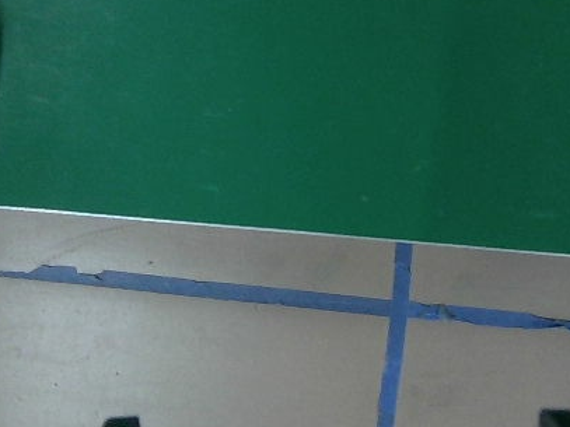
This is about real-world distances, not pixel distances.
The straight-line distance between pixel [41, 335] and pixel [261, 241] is 14.2 centimetres.
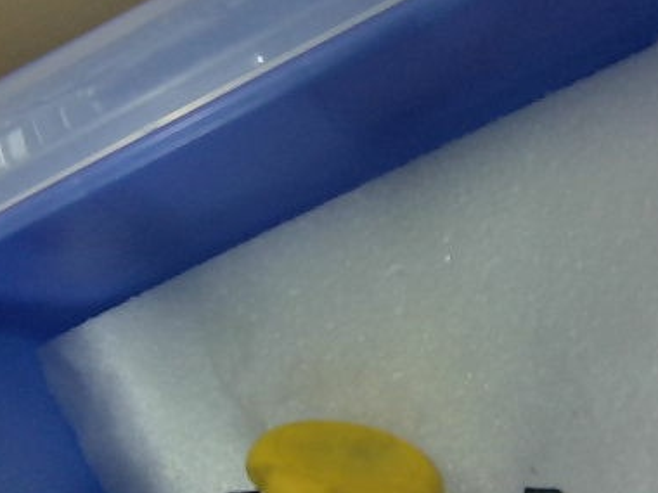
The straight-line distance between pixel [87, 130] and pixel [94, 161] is 0.6 centimetres.
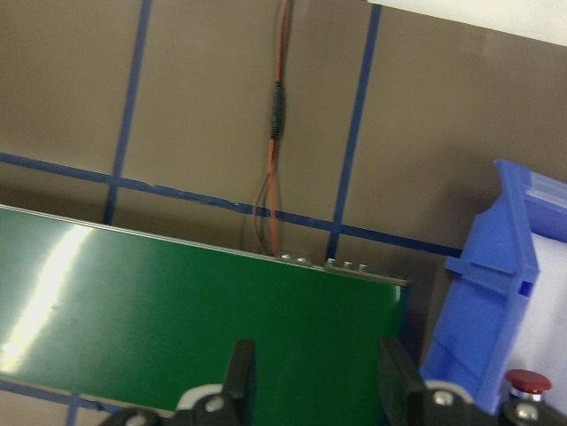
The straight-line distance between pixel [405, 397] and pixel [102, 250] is 30.9 centimetres.
